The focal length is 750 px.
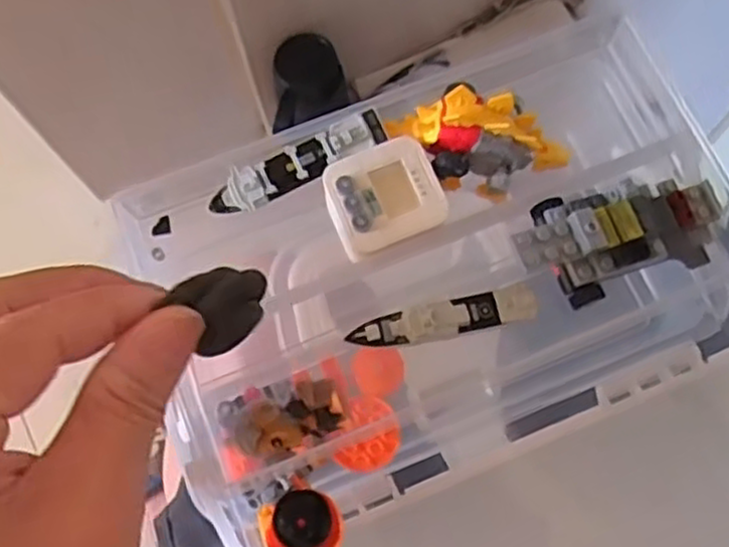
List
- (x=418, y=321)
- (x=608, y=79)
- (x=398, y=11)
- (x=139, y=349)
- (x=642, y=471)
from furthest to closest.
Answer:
(x=398, y=11) → (x=642, y=471) → (x=608, y=79) → (x=418, y=321) → (x=139, y=349)

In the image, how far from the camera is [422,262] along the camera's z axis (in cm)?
46.3

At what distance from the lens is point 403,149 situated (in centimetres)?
29.7

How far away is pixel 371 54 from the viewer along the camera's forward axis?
811 mm

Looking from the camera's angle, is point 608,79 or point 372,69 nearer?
point 608,79

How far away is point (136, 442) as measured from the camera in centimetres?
21.2

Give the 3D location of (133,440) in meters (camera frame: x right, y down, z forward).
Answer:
(-0.065, 0.047, 0.211)

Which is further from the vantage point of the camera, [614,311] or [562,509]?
[562,509]

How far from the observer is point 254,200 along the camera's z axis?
11.79 inches

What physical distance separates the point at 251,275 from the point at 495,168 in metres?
0.11

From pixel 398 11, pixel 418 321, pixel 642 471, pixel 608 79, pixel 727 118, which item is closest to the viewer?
pixel 418 321

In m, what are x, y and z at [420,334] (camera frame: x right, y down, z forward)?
(0.022, 0.023, 0.288)

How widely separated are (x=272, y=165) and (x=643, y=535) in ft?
1.02

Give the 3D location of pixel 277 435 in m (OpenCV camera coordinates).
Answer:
(-0.032, 0.059, 0.271)

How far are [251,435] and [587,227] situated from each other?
5.68 inches

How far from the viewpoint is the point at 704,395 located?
393mm

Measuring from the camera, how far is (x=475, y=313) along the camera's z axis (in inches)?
11.56

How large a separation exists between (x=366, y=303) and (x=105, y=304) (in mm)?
240

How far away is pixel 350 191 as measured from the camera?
0.29 m

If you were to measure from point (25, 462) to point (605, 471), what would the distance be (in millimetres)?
351

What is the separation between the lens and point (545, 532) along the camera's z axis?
47.8 cm

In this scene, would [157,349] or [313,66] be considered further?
[313,66]

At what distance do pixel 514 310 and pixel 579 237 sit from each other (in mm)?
39
